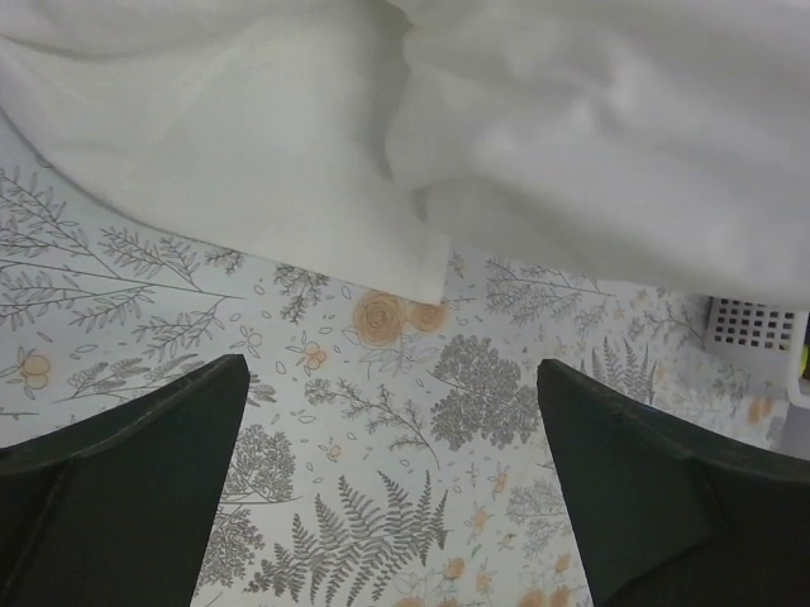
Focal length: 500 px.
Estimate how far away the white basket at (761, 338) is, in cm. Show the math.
Physical span: about 10.0 cm
Edge pixels: (704, 343), (800, 359)
Span in pixels = sqrt((800 - 704)^2 + (359 - 343)^2) = 97 px
Depth = focal length * physical span / span in pixels = 500 * 10.0 / 97 = 51.5 cm
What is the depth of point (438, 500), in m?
0.38
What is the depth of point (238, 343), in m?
0.29
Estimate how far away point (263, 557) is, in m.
0.31
